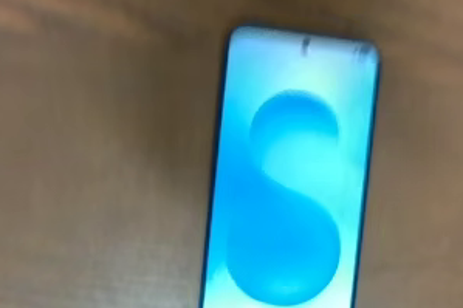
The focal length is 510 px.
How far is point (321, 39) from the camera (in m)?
0.240
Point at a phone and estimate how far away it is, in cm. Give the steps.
Pixel: (302, 78)
Edge pixels: (212, 191), (364, 207)
Apparent size = sqrt((364 - 212)^2 + (207 - 191)^2) = 153 px
Actual size ≈ 7.4 cm
Distance = focal length * actual size / apparent size = 510 * 7.4 / 153 = 24.7 cm
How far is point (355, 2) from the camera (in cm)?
24.8
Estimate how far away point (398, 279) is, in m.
0.260
